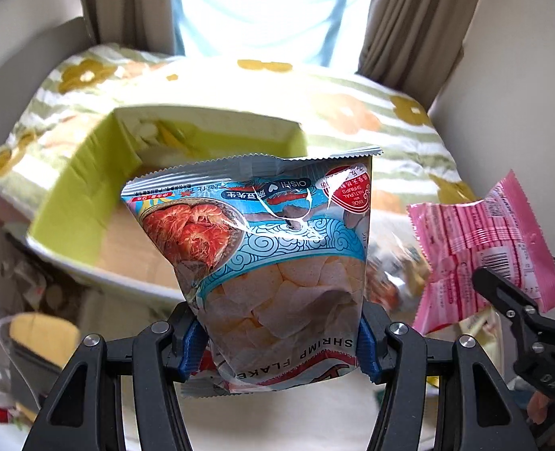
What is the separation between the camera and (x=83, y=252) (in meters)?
0.262

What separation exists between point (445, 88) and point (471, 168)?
522mm

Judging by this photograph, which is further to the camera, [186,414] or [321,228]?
[186,414]

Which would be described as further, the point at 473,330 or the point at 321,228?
the point at 473,330

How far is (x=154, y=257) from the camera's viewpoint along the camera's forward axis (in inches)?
12.13

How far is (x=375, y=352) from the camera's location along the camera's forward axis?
0.070 meters

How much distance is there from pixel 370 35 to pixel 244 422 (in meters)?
1.487

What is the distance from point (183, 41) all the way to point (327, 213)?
5.290 feet

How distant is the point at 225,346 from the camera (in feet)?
0.256

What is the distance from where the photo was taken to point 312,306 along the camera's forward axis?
7.8 centimetres

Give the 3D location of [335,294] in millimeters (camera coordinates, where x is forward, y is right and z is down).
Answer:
(79, 19, 23)

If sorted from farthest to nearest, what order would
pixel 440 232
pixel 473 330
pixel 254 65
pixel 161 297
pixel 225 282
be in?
pixel 254 65, pixel 473 330, pixel 161 297, pixel 440 232, pixel 225 282

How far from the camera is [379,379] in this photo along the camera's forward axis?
0.063 m

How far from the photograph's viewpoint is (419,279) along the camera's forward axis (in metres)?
0.255

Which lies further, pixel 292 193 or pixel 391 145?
pixel 391 145

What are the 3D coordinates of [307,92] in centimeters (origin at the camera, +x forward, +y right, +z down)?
(90.0, 12.1, -54.3)

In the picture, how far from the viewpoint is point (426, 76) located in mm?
1000

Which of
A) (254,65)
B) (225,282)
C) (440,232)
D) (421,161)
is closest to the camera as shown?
(225,282)

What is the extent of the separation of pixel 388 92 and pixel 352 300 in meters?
1.302

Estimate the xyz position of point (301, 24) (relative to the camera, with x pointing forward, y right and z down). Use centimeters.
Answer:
(103.3, 13.0, -111.5)

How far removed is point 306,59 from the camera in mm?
1229

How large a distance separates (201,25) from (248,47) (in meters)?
0.328

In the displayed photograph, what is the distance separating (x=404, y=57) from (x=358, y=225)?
1.421 metres
